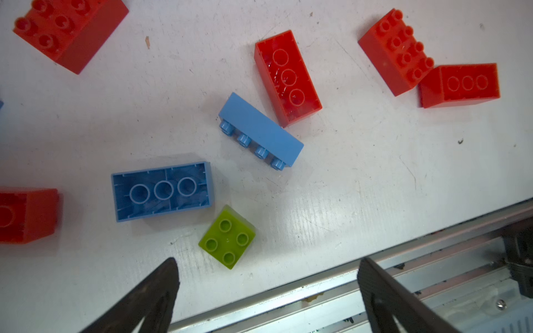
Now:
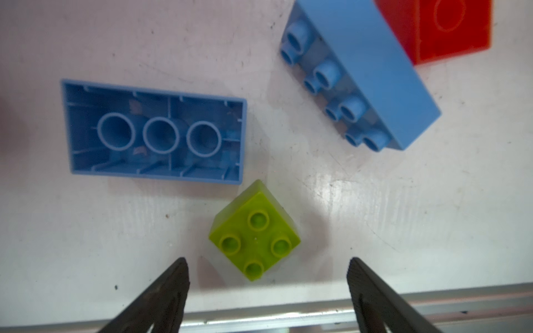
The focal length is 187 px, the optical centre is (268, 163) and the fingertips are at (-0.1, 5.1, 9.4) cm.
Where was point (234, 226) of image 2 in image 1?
[212, 233]
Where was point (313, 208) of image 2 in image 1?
[266, 215]
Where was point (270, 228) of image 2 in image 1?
[233, 229]
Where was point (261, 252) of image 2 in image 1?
[231, 245]
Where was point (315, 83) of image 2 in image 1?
[241, 144]
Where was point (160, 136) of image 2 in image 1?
[163, 190]
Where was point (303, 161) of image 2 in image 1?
[251, 186]
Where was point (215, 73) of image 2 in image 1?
[189, 149]
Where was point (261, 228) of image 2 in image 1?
[228, 230]
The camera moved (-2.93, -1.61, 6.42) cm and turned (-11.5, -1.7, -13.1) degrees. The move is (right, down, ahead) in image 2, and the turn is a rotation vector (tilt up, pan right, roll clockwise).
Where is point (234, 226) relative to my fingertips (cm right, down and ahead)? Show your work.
Match in image 1: (212, 233)
Lens distortion: small
Corrected for the turn = (212, 233) rotated by (11.5, 1.7, 13.1) degrees = (211, 180)
Shift in y = 180 − 226 = -46 px
Pixels from centre = 180 − 163 = 17 px
Depth = (focal length × move down − pixels from centre × move ahead) / shift = (187 × (-1.61) − 17 × 6.42) / (-46) = (-301.07 − 109.14) / (-46) = -410.21 / (-46) = 8.9 cm
Right of the camera ≈ -1.6 cm
Down from the camera ≈ 2.8 cm
Offset = (right, down, depth) − fingertips = (-1.6, 2.8, 8.9) − (-0.1, 5.1, 9.4) = (-1.5, -2.3, -0.5) cm
Is that point where the fingertips would close? no
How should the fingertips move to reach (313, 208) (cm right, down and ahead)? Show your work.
Match in image 1: (266, 215)
Lens distortion: small
Corrected for the turn = (266, 215) rotated by (11.5, 1.7, 13.1) degrees = (264, 175)
Shift in x = 264 − 313 = -49 px
Pixels from centre = 264 − 268 = -4 px
Depth = (focal length × move right − pixels from centre × move ahead) / shift = (187 × (-2.93) − (-4) × 6.42) / (-49) = (-547.91 − (-25.68)) / (-49) = -522.23 / (-49) = 10.7 cm
Right of the camera ≈ 2.6 cm
Down from the camera ≈ 2.4 cm
Offset = (right, down, depth) − fingertips = (2.6, 2.4, 10.7) − (-0.1, 5.1, 9.4) = (2.7, -2.7, 1.3) cm
Is that point where the fingertips would close? no
